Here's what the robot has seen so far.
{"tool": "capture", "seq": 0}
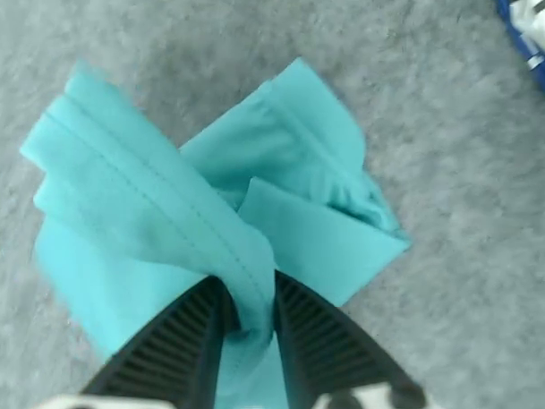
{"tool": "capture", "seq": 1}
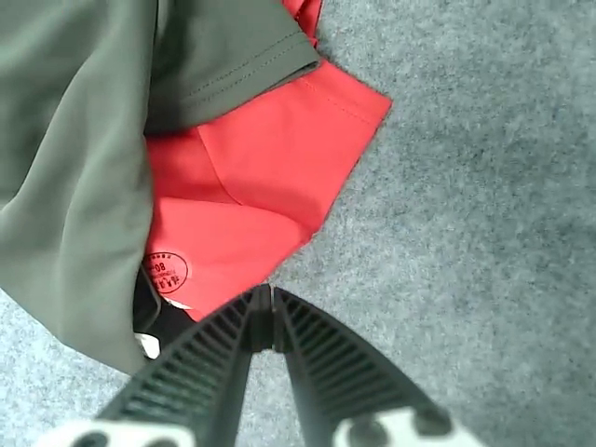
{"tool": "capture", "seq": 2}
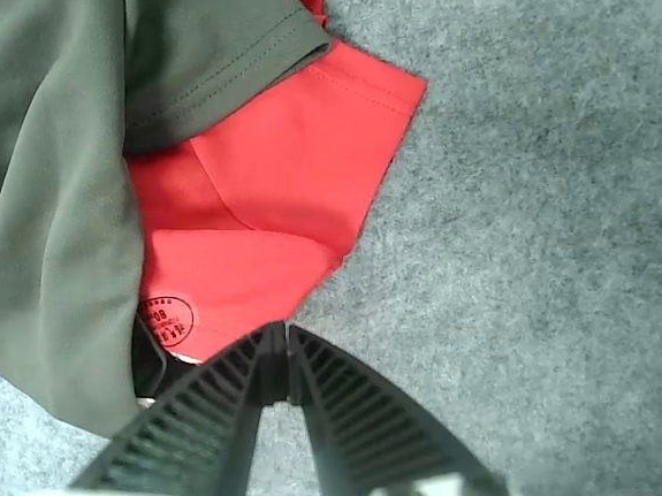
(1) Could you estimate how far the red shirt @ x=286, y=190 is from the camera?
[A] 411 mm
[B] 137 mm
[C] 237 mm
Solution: C
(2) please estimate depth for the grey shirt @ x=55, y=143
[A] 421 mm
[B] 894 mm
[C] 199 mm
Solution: C
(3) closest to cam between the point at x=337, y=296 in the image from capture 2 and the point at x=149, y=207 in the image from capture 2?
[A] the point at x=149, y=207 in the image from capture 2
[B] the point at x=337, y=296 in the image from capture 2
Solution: A
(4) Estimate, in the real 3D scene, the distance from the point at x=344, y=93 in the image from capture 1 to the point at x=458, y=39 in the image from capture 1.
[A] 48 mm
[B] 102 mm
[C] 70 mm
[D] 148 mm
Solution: C
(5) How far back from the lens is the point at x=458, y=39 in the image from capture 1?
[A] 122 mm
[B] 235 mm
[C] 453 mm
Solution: B
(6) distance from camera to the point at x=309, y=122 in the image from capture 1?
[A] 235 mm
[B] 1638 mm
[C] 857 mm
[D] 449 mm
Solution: A
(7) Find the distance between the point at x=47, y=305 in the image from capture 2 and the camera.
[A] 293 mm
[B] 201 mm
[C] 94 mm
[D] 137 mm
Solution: B
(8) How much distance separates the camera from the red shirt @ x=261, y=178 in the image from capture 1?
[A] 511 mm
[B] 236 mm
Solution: B
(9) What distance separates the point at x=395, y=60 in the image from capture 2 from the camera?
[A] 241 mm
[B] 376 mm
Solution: A
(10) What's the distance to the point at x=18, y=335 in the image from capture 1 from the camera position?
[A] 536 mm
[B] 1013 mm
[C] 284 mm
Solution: C
